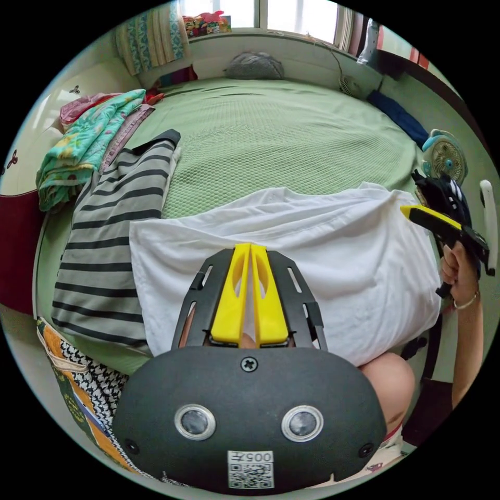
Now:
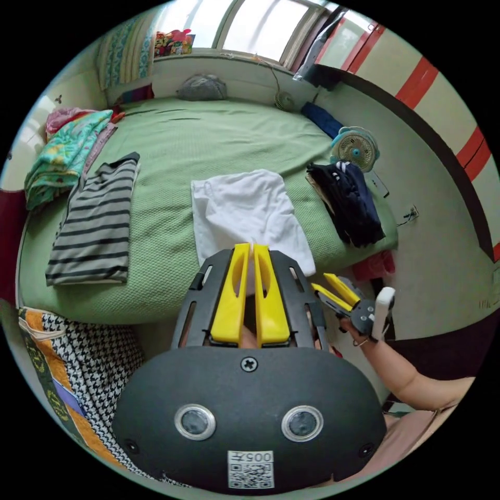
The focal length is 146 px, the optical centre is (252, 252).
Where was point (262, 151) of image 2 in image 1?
[360, 143]
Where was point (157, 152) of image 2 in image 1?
[208, 130]
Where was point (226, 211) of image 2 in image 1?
[339, 248]
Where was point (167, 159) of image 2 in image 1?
[226, 139]
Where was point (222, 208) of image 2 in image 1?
[333, 242]
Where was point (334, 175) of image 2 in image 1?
[449, 200]
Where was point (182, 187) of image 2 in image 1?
[258, 191]
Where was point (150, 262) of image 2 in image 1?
hidden
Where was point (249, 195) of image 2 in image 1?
[369, 218]
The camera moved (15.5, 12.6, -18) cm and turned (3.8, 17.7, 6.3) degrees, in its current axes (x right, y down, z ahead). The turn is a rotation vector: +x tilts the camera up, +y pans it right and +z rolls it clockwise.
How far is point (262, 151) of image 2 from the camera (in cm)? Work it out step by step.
Same point in image 1: (360, 143)
Lens distortion: too large to triangulate
Estimated depth: about 62.9 cm
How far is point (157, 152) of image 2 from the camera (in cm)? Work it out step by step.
Same point in image 1: (208, 130)
Lens distortion: too large to triangulate
Estimated depth: about 46.0 cm
